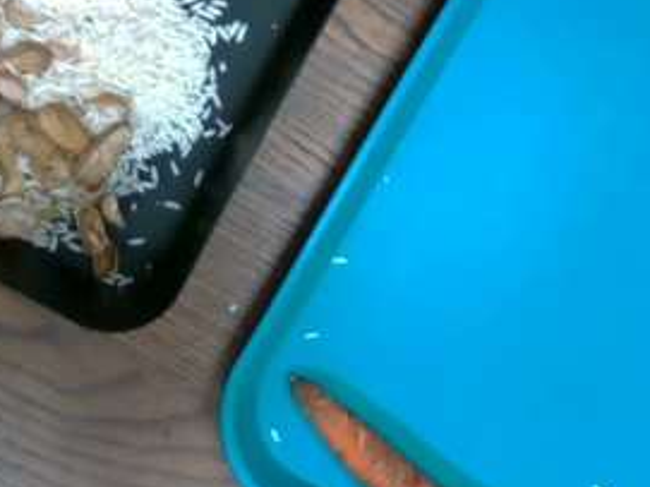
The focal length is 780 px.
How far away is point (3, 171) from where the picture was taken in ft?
0.87

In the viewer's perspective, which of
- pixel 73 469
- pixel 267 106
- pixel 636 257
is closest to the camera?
pixel 267 106

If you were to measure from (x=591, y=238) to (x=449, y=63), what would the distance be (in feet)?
0.28

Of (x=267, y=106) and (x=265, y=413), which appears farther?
(x=265, y=413)

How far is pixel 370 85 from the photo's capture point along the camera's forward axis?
0.983 feet

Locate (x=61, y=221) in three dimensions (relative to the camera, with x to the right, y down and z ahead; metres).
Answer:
(-0.097, -0.008, 0.279)

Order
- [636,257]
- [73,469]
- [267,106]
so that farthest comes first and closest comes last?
[636,257] → [73,469] → [267,106]

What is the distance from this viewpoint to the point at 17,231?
27.1 cm

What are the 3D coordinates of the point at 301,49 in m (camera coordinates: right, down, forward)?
(-0.009, -0.065, 0.273)

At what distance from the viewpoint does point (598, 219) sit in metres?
0.32

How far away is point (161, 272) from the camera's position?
0.939ft

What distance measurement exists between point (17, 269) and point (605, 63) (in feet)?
0.75

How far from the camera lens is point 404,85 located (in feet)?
0.93

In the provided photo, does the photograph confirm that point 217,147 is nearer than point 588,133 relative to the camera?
Yes

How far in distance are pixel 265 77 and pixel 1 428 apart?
0.17 metres

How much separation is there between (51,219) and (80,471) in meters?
0.10

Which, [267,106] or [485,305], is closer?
[267,106]

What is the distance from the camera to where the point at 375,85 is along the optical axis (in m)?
0.30

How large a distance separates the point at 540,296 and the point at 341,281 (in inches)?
3.06

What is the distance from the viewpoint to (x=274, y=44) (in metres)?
0.29

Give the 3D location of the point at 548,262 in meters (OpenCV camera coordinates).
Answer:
(0.084, 0.008, 0.314)

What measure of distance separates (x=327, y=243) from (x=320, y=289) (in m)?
0.02

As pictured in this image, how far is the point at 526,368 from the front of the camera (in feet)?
1.04
